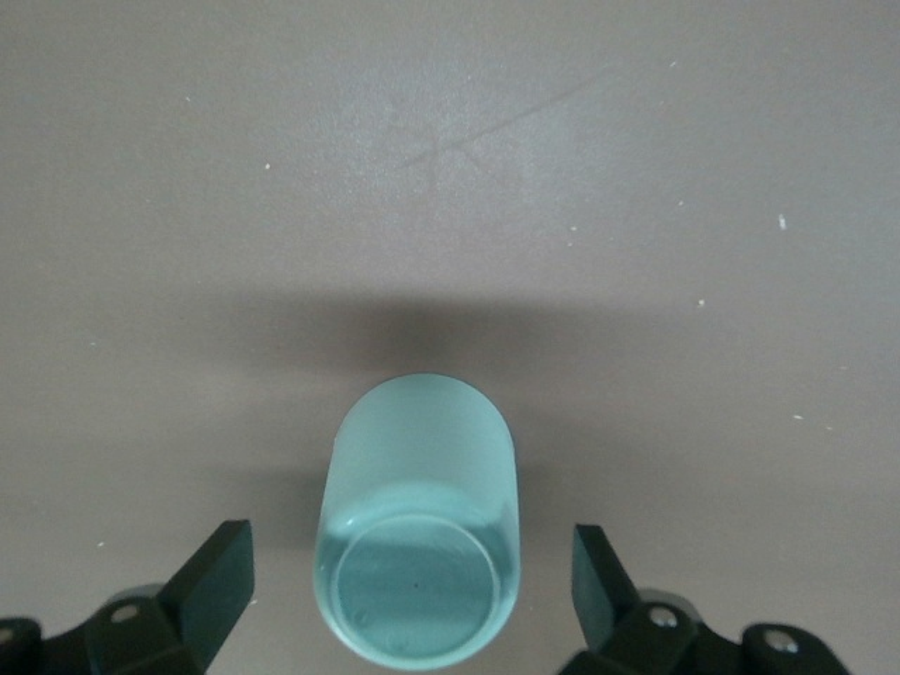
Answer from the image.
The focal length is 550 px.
camera-to-light blue cup at (416, 544) distance (centimeters)	13.8
